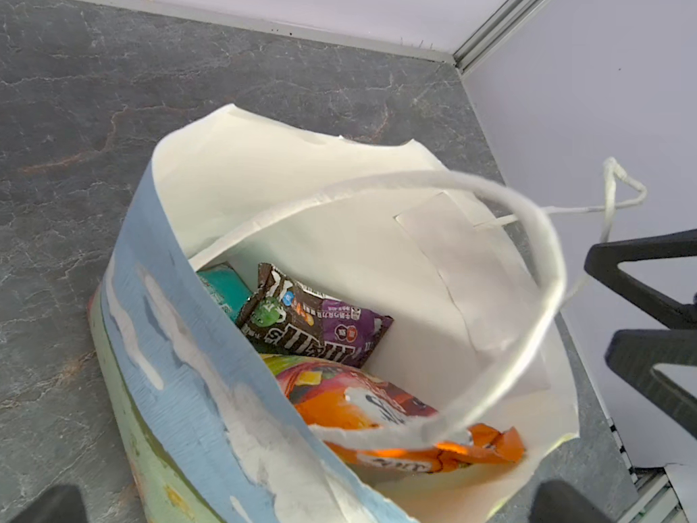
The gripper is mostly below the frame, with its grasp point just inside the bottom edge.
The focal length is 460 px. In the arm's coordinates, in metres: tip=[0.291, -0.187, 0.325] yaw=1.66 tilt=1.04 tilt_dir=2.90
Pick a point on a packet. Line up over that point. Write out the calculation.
Packet: pixel (294, 319)
Where the gripper would land: (93, 512)
Error right in the picture ~ 0.084 m
Error up in the picture ~ 0.106 m
Picture right, in the arm's axes = (cos(yaw), sin(yaw)) = (cos(1.66), sin(1.66)) = (-0.089, 0.996)
Picture up, in the arm's axes = (-sin(yaw), cos(yaw)) = (-0.996, -0.089)
Move = error right * picture right + error up * picture up = 0.084 * (-0.089, 0.996) + 0.106 * (-0.996, -0.089) = (-0.113, 0.074) m
New position = tip + move = (0.291, -0.187) + (-0.113, 0.074) = (0.178, -0.113) m
Distance to move = sqrt((-0.113)**2 + 0.074**2) = 0.135 m
Lined up before the move (within 0.02 m)? 0.135 >= 0.02, so no
